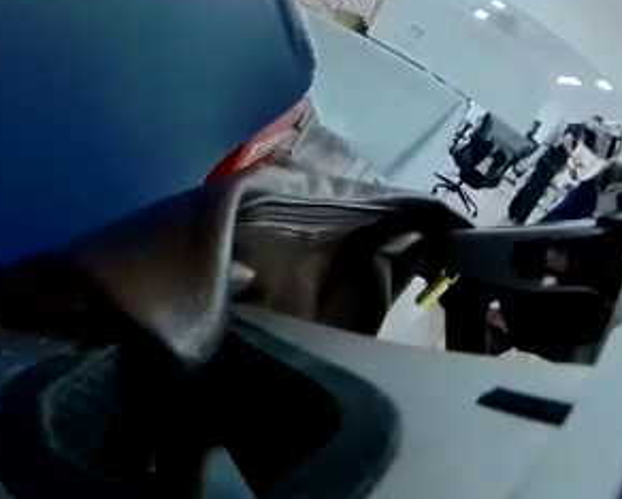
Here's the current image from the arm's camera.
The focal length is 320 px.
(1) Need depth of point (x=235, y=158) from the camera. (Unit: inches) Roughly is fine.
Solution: From where the picture was taken, point (x=235, y=158) is about 24 inches away.
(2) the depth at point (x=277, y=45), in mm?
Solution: Point (x=277, y=45) sits 279 millimeters from the camera.
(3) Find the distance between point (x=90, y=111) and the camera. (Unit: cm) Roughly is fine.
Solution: From the lens, point (x=90, y=111) is about 14 centimeters away.
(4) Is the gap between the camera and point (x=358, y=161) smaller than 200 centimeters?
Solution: Yes.
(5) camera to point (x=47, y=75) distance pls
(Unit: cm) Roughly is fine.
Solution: Point (x=47, y=75) lies at roughly 10 centimeters from the camera.
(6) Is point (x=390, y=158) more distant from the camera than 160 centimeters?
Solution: No.
